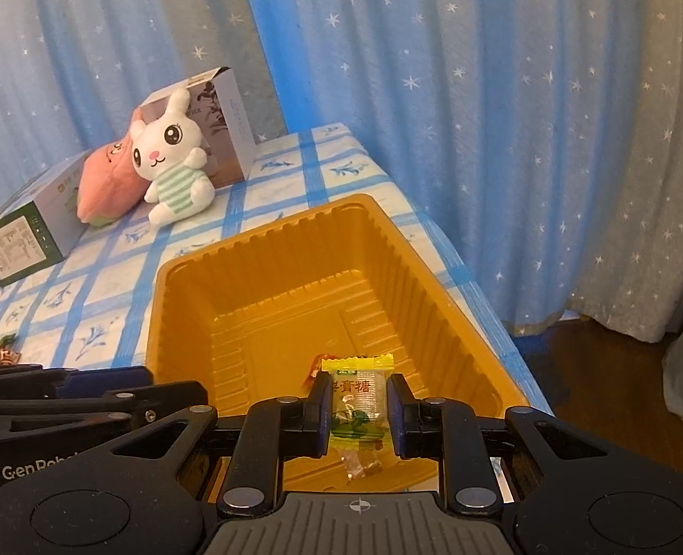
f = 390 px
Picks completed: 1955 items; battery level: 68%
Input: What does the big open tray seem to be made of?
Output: It seems to be made of moulded plastic.
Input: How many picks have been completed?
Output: 1955 items have been picked so far.
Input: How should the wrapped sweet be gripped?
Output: Gently, so the wrapper doesn't tear.
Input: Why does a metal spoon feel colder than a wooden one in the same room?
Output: Metal conducts heat away from your hand faster than wood does.
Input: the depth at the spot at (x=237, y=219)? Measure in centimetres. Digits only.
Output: 52.3
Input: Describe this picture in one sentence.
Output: A black gripper holds a small wrapped item over an open tray on a table with a checked cloth, with plush toys, boxes and curtains behind.
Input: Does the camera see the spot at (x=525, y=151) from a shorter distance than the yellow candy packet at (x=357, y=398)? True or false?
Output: false
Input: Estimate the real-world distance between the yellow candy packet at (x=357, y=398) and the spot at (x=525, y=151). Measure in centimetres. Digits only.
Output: 81.9
